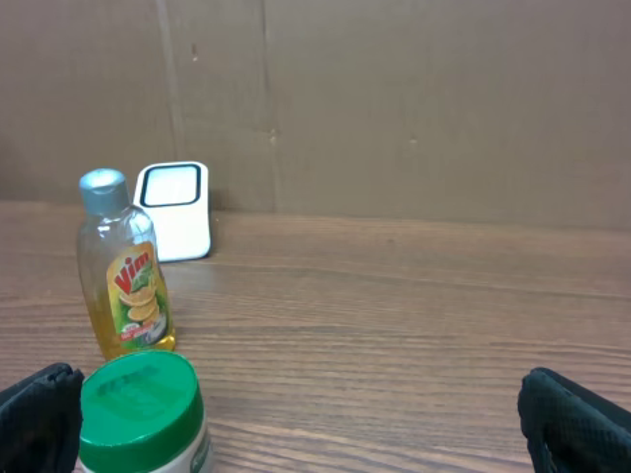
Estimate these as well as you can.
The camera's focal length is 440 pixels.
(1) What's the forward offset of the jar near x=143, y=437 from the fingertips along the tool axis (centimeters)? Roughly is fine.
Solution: Around 7 cm.
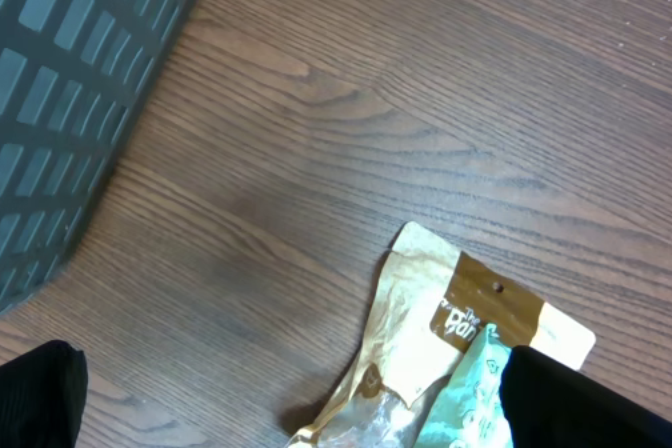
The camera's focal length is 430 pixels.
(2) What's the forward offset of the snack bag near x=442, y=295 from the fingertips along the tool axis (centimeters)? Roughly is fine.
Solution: Around 17 cm.
